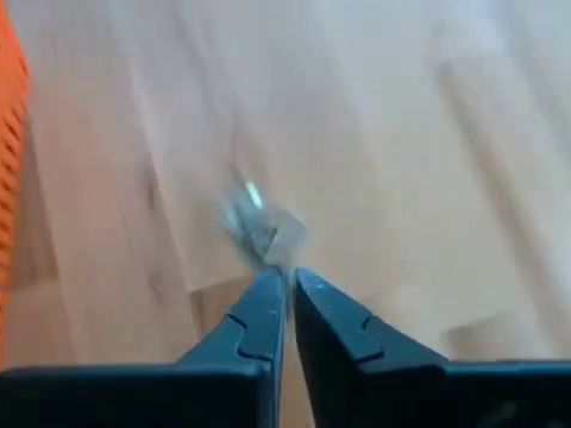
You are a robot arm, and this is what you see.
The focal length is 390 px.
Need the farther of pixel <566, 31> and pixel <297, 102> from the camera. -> Pixel <566, 31>.
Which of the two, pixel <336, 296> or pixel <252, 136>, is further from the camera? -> Pixel <252, 136>.
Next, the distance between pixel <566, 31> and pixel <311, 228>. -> 6.6 in.
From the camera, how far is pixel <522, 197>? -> 7.0 in.
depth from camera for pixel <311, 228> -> 6.3 in.
